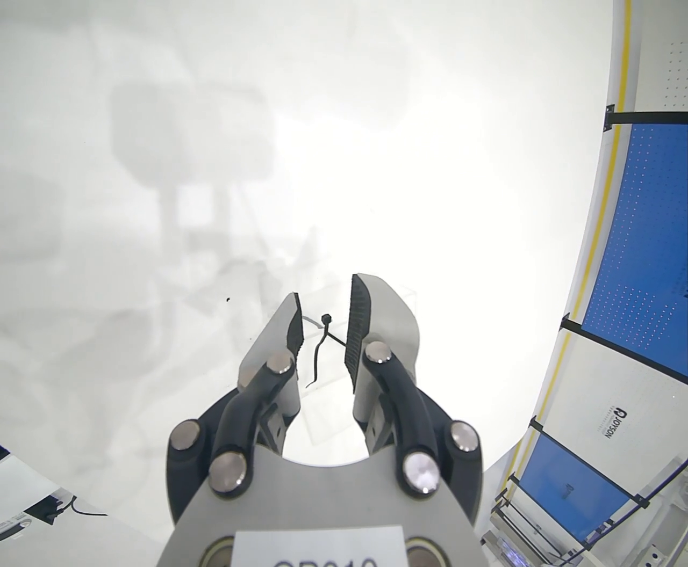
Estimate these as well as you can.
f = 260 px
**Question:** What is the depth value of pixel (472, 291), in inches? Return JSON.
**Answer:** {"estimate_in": 11.0}

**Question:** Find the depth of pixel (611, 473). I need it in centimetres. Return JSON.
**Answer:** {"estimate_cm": 223.3}

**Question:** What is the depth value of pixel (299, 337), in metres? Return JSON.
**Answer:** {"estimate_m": 0.100}

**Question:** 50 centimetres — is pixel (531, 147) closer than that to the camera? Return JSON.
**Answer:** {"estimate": true}

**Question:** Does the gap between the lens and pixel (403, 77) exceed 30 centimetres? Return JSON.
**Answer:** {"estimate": false}

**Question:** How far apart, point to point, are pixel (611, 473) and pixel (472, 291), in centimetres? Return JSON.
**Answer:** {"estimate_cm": 369.2}

